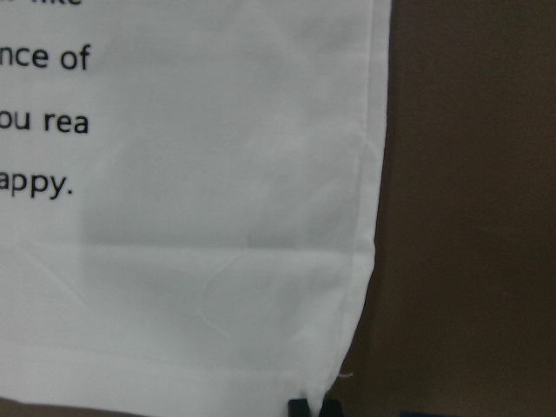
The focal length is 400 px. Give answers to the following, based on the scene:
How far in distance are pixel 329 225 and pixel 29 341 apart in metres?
0.12

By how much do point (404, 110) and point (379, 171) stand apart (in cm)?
2.3

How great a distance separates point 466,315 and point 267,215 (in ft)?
0.28

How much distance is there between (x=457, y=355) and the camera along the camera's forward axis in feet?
0.50

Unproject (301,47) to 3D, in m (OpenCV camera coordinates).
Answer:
(0.008, -0.056, 0.141)

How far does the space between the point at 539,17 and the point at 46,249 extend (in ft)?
0.65

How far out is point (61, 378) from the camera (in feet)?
0.52

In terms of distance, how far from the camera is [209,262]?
15.1cm

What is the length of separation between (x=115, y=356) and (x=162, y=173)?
7.4cm

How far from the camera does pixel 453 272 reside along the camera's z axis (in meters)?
0.15

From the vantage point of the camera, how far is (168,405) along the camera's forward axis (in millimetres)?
158

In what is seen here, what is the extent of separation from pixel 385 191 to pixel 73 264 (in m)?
0.12

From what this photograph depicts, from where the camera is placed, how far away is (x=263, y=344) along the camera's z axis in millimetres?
154

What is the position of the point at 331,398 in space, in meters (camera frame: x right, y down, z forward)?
(0.020, 0.074, 0.155)

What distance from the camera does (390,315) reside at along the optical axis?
15.1 cm

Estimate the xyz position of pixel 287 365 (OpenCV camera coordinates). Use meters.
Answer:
(0.003, 0.061, 0.154)

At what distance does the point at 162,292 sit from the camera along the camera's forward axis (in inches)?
6.01

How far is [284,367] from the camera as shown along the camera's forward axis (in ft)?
0.51
